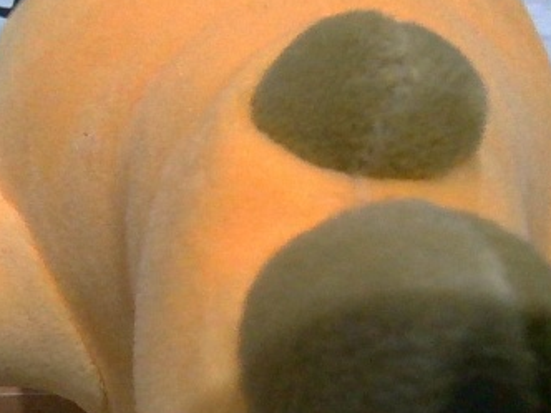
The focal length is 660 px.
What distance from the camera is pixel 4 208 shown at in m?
0.109

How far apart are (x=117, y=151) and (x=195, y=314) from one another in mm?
43

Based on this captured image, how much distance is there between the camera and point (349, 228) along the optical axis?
0.174 ft

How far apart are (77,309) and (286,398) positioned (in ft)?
0.217

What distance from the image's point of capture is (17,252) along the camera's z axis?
10.6 centimetres

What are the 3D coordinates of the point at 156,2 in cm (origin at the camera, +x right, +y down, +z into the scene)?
(-1.8, -3.1, 10.3)

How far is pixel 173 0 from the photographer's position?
0.102 metres

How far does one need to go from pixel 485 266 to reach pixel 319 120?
0.018m

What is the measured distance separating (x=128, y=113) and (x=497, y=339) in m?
0.064

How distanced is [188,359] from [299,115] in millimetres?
23

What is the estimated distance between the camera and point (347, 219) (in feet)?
0.176

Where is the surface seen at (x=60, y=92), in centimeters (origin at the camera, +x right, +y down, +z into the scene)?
(-3.4, -1.8, 10.5)

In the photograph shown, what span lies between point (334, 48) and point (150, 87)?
0.041 m

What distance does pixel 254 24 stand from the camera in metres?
0.090

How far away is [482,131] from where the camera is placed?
6.3 cm

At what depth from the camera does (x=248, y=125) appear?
0.204 ft

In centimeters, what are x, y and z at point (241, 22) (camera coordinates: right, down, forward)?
(-0.5, -2.4, 9.1)

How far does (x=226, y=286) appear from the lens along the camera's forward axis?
0.056m
